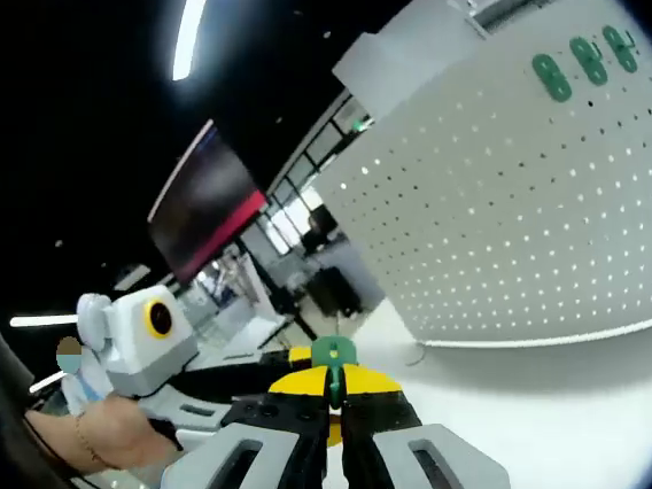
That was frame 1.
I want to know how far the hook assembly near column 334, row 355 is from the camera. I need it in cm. 12.2
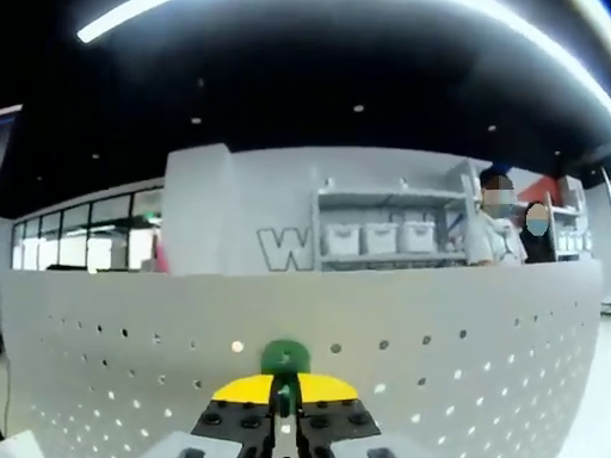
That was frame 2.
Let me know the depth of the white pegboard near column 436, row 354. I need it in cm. 11.6
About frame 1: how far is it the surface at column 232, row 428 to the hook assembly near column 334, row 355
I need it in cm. 7.8
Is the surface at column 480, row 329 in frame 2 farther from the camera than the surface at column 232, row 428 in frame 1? Yes
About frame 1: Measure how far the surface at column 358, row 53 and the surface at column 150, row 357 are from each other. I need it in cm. 320.4
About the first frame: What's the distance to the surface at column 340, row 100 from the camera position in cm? 346.5
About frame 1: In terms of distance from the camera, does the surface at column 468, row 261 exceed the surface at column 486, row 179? Yes
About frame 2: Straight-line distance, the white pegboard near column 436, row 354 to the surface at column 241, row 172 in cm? 296.1
